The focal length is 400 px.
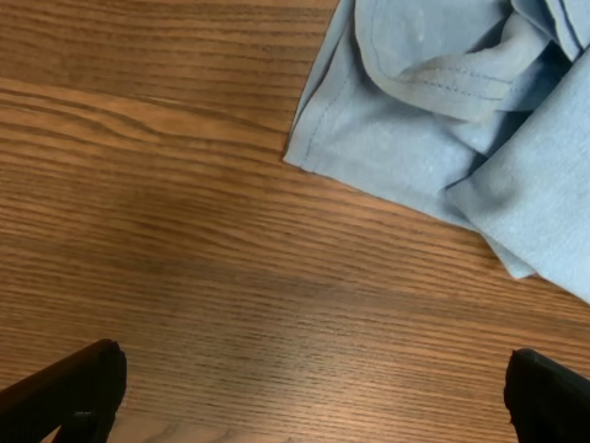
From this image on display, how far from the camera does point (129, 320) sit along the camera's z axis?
0.203 meters

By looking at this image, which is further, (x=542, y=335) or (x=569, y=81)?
(x=542, y=335)

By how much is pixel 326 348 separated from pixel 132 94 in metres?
0.152

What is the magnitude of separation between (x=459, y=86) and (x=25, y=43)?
0.182m

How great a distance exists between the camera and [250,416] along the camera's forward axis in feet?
0.697

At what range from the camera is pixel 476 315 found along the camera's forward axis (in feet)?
0.652

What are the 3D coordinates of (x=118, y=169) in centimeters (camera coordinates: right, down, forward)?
(-8.1, -2.4, 18.8)

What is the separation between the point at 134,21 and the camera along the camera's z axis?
0.573ft

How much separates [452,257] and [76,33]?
19.9cm

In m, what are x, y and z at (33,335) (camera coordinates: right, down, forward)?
(-0.130, 0.057, 0.205)

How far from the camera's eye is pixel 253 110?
181mm

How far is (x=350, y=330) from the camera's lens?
20.2cm

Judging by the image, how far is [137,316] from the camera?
20.2 cm

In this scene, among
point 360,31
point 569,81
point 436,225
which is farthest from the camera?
point 436,225

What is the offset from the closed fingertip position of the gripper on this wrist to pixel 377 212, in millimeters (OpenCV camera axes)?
(35, -38, 94)

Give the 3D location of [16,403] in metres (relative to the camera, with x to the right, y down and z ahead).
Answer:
(-0.045, 0.029, 0.066)

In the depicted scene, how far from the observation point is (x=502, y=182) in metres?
0.159

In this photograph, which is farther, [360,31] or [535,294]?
[535,294]

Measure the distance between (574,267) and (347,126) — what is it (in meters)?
0.119

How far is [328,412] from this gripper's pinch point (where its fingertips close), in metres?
0.135

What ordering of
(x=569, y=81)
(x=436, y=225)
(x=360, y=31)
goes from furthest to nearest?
1. (x=436, y=225)
2. (x=360, y=31)
3. (x=569, y=81)

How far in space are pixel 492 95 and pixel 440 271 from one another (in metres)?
0.087

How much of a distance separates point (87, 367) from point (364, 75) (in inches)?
5.96

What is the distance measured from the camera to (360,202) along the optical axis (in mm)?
188

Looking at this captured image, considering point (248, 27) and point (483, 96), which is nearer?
point (483, 96)

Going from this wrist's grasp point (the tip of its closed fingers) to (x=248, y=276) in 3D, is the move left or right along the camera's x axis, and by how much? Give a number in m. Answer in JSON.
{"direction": "left", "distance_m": 0.027}

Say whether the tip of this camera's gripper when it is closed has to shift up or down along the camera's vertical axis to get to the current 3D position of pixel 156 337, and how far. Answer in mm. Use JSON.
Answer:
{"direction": "down", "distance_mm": 24}
